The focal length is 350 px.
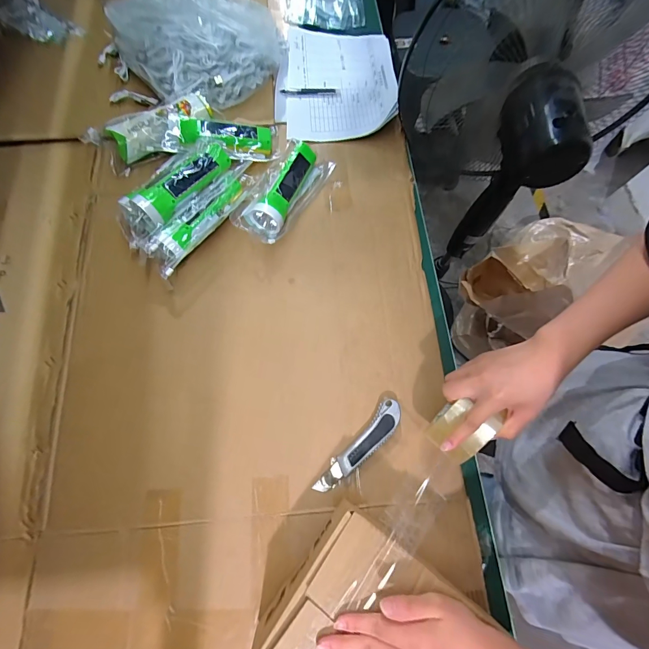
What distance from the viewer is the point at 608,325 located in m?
0.344

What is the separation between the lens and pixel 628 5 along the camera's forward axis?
1.565 feet

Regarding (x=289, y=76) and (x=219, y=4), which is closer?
(x=219, y=4)

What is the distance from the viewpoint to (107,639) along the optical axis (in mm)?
416

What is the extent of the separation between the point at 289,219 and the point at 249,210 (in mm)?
66

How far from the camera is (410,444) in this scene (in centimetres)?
49.2

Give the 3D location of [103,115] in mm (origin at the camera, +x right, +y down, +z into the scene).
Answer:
(-489, -464, 774)

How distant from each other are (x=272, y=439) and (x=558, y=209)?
1730mm

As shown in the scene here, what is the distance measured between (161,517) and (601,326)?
1.837 feet

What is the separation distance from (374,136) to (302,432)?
544mm

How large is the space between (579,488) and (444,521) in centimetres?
17.2

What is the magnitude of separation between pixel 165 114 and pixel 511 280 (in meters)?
1.077

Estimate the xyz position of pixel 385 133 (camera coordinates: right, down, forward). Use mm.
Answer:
(115, -359, 656)

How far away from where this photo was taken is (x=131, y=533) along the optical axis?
1.480 ft

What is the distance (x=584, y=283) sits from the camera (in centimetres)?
90.2

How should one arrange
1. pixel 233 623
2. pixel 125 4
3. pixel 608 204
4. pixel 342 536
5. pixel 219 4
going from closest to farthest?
pixel 342 536 → pixel 233 623 → pixel 219 4 → pixel 125 4 → pixel 608 204

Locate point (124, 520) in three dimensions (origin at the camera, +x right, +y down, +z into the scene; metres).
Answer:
(-0.261, 0.257, 0.456)

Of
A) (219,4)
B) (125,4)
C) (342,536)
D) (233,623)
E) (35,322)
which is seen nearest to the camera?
(342,536)

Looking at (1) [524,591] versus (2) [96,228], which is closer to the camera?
(1) [524,591]

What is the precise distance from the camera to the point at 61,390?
0.506 meters

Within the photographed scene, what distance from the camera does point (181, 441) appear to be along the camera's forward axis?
0.498 meters

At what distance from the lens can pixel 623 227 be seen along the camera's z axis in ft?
4.898

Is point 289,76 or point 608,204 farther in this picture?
point 608,204
